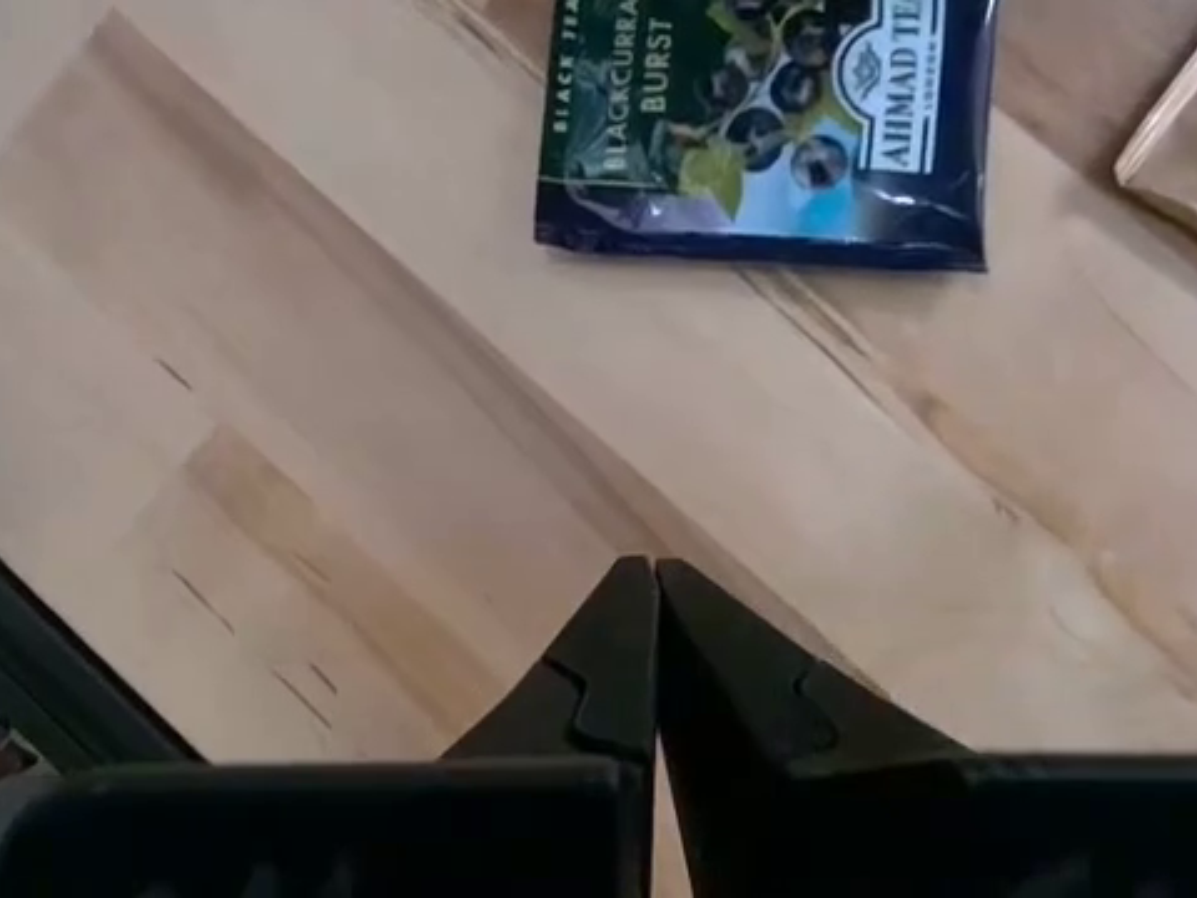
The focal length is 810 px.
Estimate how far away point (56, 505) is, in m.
0.150
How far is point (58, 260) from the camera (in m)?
0.151
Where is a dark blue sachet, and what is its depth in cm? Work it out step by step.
Pixel: (771, 113)
Opposite edges: (544, 114), (985, 137)
Apparent size = √((985 − 544)² + (137 − 114)²) = 442 px
Actual size ≈ 7.5 cm
Distance from the camera = focal length × actual size ÷ apparent size = 810 × 7.5 ÷ 442 = 13.7 cm
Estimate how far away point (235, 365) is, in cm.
14.7
